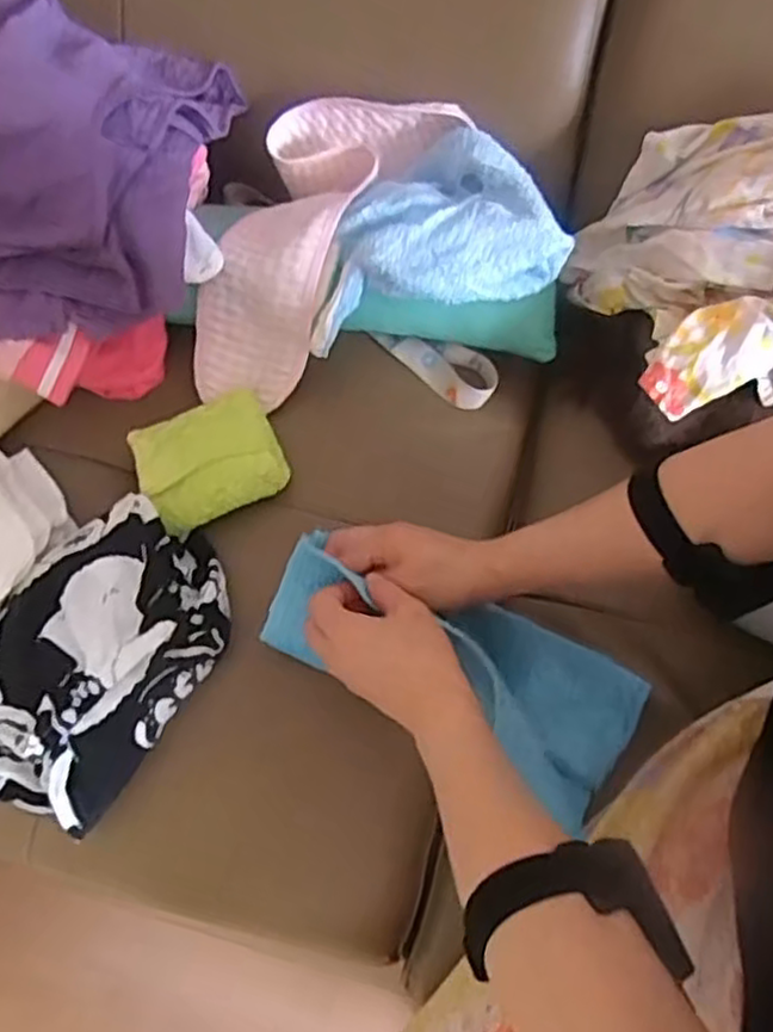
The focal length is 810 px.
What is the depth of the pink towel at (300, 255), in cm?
63.6
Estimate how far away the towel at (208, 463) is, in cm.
59.0
